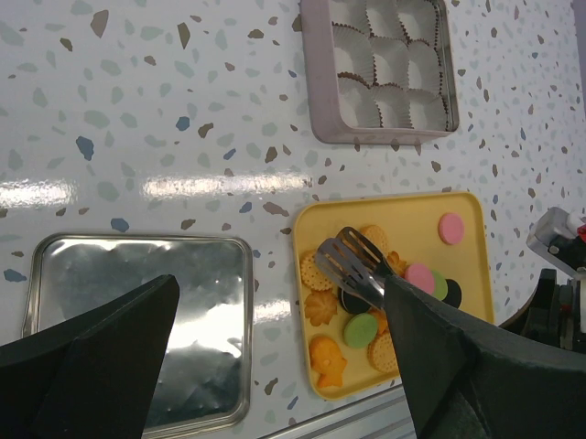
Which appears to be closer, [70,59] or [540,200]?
[70,59]

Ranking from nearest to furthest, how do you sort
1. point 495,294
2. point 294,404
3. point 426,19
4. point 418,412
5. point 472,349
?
point 472,349, point 418,412, point 294,404, point 426,19, point 495,294

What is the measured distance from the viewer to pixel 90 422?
0.084 meters

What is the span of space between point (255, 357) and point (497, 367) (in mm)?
333

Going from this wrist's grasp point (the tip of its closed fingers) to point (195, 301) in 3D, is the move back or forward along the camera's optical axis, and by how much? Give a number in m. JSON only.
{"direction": "forward", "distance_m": 0.195}

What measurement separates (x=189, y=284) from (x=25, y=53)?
9.46 inches

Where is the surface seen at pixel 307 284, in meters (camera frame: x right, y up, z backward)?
(0.009, -0.069, -0.392)

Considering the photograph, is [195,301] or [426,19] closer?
[195,301]

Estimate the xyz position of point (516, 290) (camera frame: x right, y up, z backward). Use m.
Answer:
(0.348, -0.109, -0.564)

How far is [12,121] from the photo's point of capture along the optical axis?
0.288 metres

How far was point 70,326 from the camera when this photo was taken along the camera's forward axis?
3.47 inches

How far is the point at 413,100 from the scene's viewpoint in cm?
45.8

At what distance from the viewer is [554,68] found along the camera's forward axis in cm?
64.8

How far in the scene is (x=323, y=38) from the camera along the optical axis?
1.232 ft

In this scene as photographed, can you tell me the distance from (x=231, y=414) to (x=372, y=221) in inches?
10.38

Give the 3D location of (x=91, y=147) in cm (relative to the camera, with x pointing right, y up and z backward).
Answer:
(-18.3, 6.6, -31.2)

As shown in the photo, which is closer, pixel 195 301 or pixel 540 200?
pixel 195 301

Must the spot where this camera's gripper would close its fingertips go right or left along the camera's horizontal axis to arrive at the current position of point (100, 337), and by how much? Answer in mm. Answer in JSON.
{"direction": "left", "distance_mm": 41}

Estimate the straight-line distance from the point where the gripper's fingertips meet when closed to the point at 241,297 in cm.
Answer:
22.6

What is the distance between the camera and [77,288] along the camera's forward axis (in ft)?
0.987

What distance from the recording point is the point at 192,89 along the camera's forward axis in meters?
0.355

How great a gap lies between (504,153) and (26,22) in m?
0.626

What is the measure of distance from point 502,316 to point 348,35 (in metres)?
0.463

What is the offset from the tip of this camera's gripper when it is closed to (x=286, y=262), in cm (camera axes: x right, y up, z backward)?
(-0.6, -1.9, -24.1)

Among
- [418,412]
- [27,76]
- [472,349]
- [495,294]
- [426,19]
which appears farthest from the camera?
[495,294]

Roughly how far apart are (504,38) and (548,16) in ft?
0.484

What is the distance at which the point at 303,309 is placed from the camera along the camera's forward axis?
0.388m
